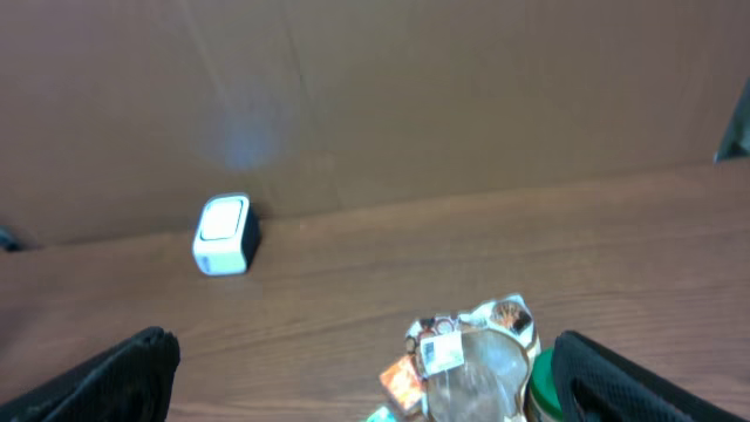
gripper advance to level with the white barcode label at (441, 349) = 231 millimetres.
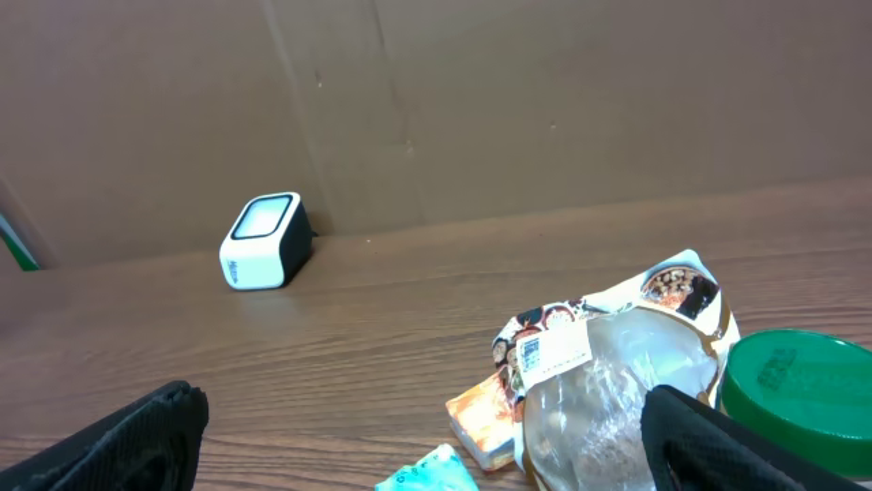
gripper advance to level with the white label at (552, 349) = 144 millimetres.
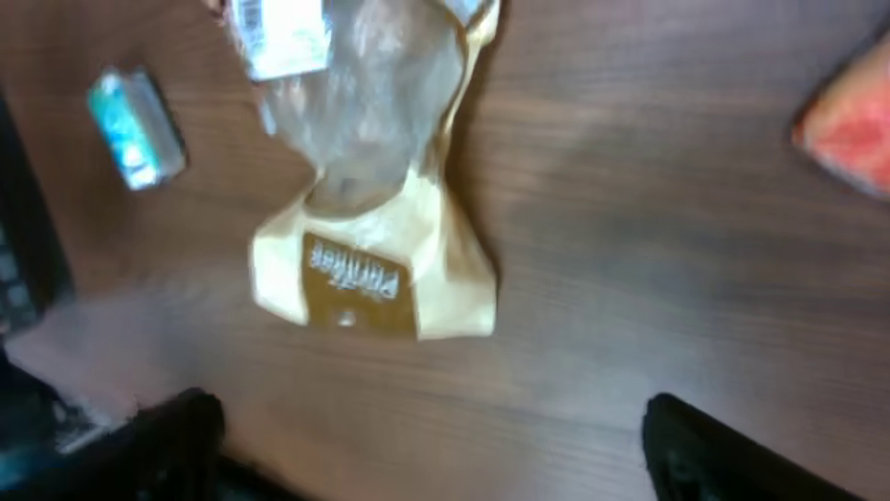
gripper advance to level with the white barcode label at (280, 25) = 153 millimetres.
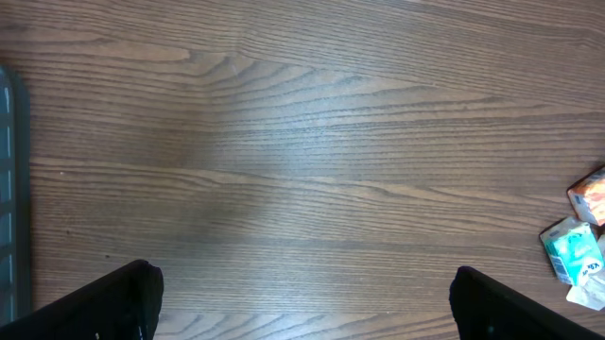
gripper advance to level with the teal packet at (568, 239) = 240 millimetres.
